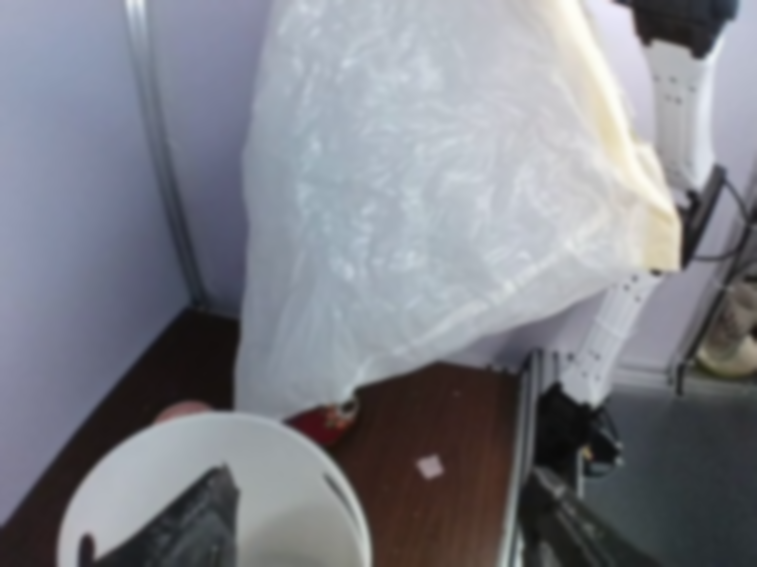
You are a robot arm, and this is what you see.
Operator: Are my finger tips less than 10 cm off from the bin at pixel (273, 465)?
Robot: No
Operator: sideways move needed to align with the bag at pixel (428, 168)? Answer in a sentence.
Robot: Compared with the fingertips, the bag at pixel (428, 168) sits off to the side by 3.1 cm right.
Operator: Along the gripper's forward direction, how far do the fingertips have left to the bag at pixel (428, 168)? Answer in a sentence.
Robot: The approach-axis offset between the TCP and the bag at pixel (428, 168) is 21.1 cm.
